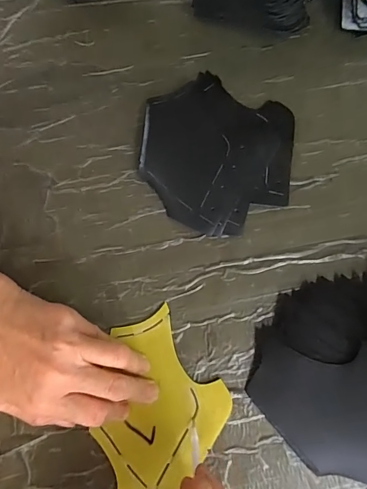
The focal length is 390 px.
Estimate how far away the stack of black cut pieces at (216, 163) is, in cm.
35.5
